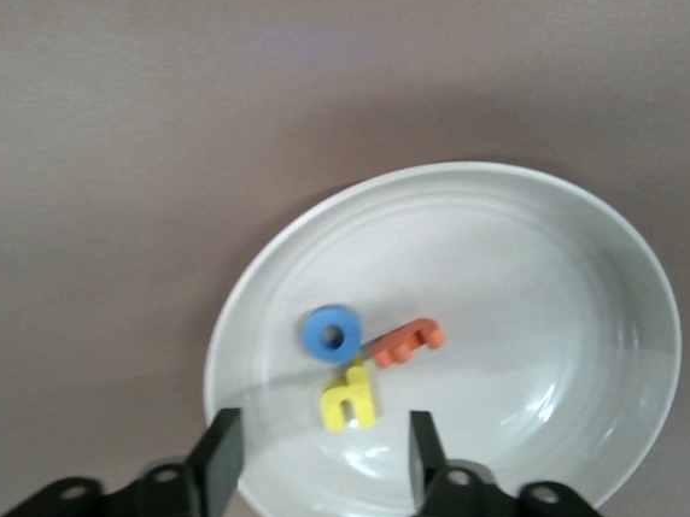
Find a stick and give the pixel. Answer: not in view
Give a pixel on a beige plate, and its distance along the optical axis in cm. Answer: (549, 287), 19.8 cm
